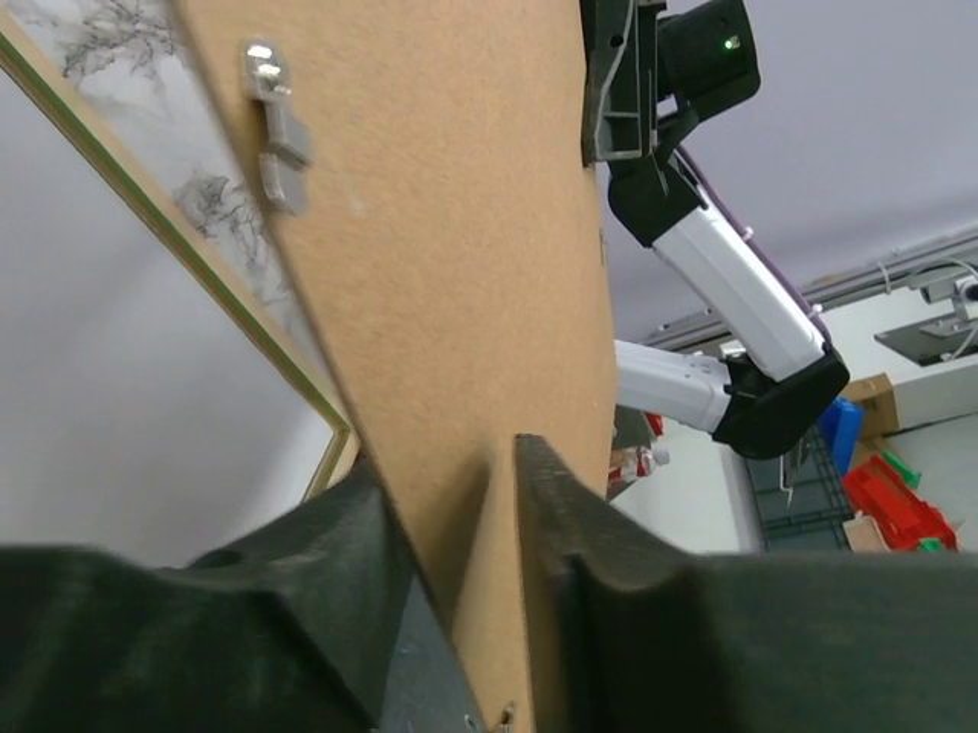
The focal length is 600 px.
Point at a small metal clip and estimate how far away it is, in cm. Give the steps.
Pixel: (286, 159)
Opposite edges: (267, 41), (295, 215)
Size in the image = sqrt((295 - 267)**2 + (215 - 41)**2) = 176 px
Physical size ~ 2.1 cm
Depth = focal length * physical size / size in the image = 600 * 2.1 / 176 = 7.2 cm
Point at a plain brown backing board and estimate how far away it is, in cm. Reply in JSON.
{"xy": [446, 258], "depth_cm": 12.5}
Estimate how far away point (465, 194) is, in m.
0.138
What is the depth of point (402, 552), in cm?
11.3
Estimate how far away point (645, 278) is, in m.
0.870
